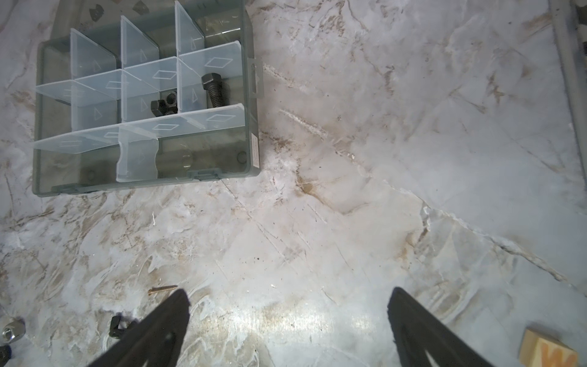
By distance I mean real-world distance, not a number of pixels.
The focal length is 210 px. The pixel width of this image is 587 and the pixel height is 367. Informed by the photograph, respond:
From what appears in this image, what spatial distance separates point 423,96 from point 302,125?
13.9 cm

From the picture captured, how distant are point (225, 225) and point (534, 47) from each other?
1.270 feet

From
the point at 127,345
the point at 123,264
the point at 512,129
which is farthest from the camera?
the point at 123,264

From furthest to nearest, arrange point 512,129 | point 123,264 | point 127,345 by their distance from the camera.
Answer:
point 123,264, point 512,129, point 127,345

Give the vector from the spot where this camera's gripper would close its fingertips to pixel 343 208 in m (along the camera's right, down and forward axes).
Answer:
(0.063, -0.021, 0.145)

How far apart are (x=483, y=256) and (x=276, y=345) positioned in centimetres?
24.2

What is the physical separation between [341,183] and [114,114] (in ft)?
1.100

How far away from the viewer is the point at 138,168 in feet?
0.834

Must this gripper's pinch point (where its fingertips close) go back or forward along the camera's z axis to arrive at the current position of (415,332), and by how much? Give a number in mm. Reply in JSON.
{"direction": "back", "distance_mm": 19}

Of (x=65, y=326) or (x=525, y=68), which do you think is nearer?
(x=525, y=68)

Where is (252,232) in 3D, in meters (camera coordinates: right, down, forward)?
(-0.047, 0.059, 0.257)

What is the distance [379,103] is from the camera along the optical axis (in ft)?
0.787

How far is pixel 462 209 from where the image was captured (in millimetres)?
216

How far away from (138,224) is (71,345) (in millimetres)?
193

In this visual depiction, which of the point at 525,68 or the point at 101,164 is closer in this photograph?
the point at 525,68

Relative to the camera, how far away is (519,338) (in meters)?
0.199

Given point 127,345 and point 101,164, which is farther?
point 101,164

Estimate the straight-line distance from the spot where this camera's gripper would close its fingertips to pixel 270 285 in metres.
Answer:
0.169

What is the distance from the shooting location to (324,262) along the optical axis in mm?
239

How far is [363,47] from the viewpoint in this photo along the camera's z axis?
0.813ft

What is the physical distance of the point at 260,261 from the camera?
253 millimetres

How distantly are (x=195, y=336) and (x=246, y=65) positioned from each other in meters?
0.313

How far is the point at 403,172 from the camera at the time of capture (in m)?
0.230

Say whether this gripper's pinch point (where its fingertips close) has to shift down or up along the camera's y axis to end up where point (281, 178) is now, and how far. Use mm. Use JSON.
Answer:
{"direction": "up", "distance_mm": 54}

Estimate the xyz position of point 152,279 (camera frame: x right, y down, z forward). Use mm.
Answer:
(-186, 124, 279)

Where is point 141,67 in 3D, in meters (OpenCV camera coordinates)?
(-0.173, -0.125, 0.241)

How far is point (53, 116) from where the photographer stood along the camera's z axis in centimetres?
29.0
